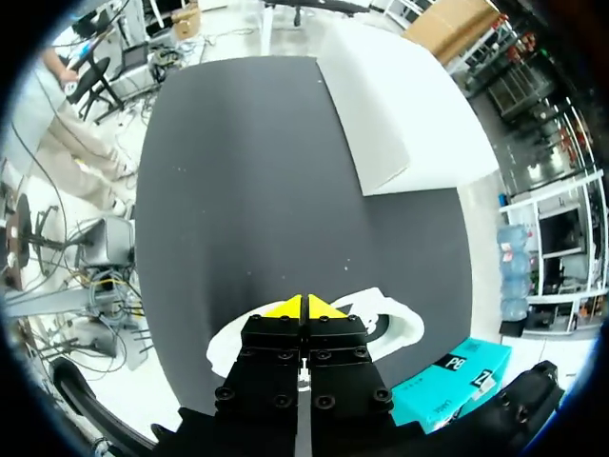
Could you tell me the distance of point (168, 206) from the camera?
0.273m

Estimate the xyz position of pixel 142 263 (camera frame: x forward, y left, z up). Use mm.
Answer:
(246, 266, -64)

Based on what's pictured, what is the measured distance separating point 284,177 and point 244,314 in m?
0.223

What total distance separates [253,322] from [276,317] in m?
0.012

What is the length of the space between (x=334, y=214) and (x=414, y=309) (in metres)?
0.247

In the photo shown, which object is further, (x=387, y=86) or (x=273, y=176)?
(x=273, y=176)

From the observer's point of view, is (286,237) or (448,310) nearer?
(286,237)

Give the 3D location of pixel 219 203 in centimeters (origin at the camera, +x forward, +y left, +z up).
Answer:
(29.1, 13.2, 3.2)

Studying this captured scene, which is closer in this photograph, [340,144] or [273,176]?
[273,176]

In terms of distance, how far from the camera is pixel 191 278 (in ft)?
0.860

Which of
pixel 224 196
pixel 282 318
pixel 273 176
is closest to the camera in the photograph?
pixel 282 318

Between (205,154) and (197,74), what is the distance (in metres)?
0.247

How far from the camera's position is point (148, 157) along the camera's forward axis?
0.908 ft

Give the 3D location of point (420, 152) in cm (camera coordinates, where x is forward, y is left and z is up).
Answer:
(20.7, -14.1, 8.7)

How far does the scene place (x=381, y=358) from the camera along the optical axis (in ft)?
0.972

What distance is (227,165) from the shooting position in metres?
0.304

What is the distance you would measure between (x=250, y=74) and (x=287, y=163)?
25.1cm

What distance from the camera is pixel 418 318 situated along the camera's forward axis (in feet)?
0.683

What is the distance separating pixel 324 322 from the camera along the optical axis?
0.280 ft

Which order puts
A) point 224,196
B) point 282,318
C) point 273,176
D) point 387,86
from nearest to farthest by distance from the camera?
point 282,318 → point 387,86 → point 224,196 → point 273,176

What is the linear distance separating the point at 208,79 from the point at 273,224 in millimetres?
366

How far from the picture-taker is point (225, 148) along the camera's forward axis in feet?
1.011

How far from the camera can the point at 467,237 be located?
0.391 metres
